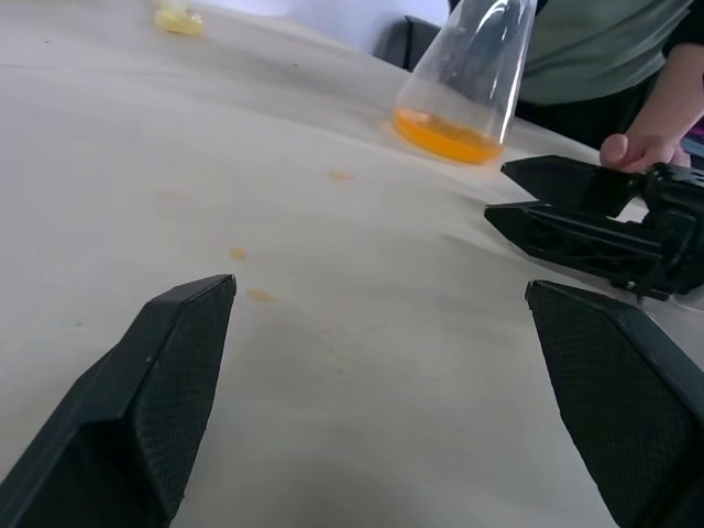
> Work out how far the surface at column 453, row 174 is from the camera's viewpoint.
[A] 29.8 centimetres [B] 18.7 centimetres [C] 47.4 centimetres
A
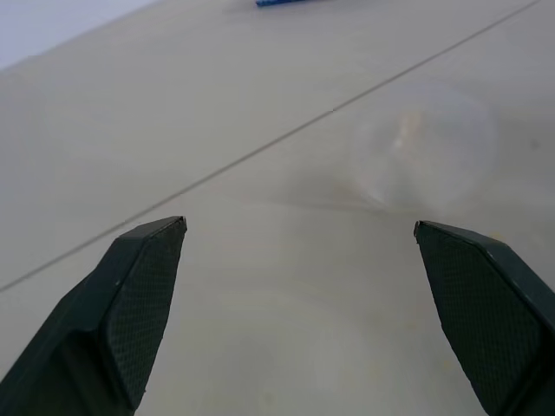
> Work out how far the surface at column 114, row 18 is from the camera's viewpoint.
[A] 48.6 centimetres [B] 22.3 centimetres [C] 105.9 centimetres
A
